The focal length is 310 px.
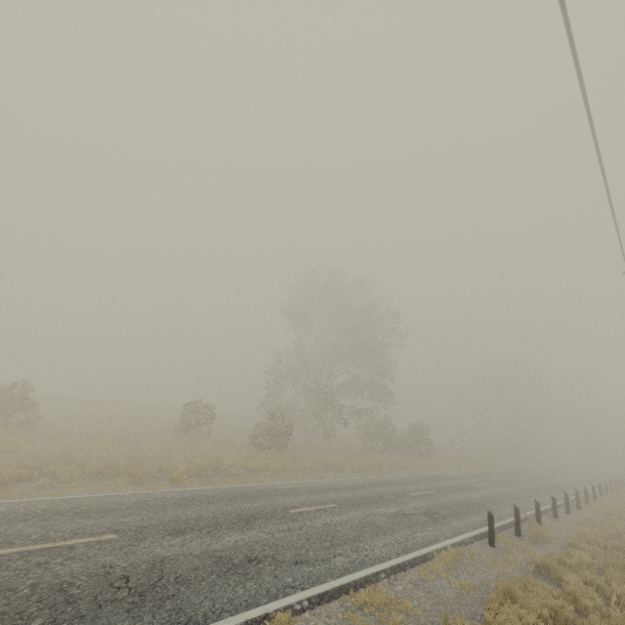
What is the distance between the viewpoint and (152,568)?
6172 millimetres

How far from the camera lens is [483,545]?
10.5 metres

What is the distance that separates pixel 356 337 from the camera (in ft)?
95.5

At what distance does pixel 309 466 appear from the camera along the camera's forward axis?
1927 cm

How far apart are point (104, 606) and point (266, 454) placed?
16.1 m

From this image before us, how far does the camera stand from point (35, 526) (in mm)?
7164

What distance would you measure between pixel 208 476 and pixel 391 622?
10.0 m

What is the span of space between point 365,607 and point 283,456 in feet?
54.6

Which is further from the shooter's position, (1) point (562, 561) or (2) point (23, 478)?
(2) point (23, 478)

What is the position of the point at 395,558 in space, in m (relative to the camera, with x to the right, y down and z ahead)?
(2.22, 6.53, 8.30)

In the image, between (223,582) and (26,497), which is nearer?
(223,582)

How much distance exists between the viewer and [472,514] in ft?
43.7

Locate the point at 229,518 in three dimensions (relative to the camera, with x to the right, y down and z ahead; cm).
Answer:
(-244, 602, 915)

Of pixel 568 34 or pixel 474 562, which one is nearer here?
pixel 568 34

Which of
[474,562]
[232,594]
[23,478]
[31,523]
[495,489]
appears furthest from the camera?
[495,489]

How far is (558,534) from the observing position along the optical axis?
505 inches

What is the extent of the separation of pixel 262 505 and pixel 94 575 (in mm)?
5748

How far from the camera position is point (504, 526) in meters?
12.5

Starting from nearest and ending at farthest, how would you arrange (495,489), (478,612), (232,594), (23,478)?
1. (232,594)
2. (478,612)
3. (23,478)
4. (495,489)

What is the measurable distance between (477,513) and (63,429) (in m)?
24.7

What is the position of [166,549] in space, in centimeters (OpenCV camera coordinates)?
(-324, 526, 695)
